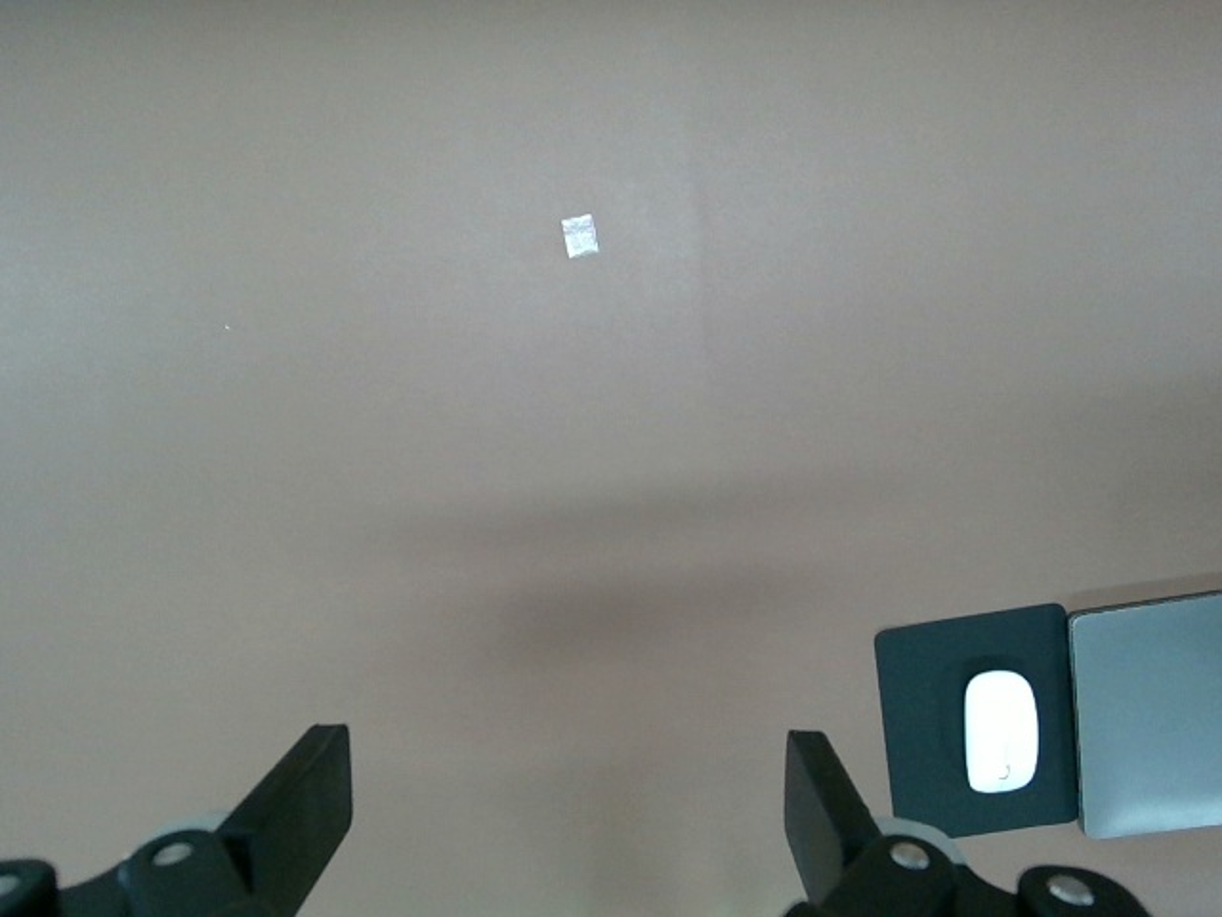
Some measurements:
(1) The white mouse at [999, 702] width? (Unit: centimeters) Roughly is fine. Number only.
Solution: 6
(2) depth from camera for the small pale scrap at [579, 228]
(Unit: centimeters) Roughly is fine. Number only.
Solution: 58
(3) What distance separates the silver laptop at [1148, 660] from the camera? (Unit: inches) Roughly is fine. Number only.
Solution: 24
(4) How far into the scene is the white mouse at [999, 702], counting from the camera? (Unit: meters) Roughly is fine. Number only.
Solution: 0.62
